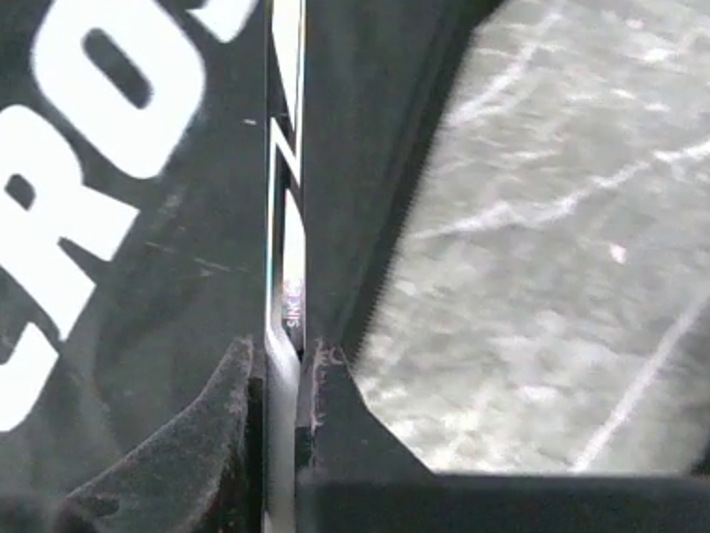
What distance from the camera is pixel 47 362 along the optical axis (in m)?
0.23

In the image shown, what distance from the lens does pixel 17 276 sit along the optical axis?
0.755 ft

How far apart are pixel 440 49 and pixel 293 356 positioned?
15.2 centimetres

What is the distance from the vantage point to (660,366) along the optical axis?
0.28 meters

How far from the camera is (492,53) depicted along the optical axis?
0.26m

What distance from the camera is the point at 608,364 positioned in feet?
0.89

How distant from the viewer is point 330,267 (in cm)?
24.6

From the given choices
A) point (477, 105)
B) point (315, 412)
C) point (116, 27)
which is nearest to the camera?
point (315, 412)

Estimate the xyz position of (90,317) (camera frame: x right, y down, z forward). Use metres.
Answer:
(-0.078, 0.015, 0.234)

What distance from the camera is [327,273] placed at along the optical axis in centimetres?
24.6

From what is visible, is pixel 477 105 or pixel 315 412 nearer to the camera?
pixel 315 412

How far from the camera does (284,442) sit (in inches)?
3.81

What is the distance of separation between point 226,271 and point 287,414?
14.0 centimetres

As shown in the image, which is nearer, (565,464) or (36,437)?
(36,437)

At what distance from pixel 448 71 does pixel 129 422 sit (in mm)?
144

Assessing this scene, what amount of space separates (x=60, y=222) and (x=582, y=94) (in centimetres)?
16.8

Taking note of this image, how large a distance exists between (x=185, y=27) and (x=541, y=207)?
12.5cm

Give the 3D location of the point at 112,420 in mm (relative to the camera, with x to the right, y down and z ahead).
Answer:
(-72, 46, 237)

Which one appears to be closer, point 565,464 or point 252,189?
point 252,189

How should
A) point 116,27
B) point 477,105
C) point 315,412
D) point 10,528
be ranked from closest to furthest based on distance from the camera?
1. point 10,528
2. point 315,412
3. point 116,27
4. point 477,105

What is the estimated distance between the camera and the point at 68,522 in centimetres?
3.4

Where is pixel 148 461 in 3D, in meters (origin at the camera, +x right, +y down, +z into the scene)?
(-0.023, 0.021, 0.087)

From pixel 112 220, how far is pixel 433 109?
0.10 meters
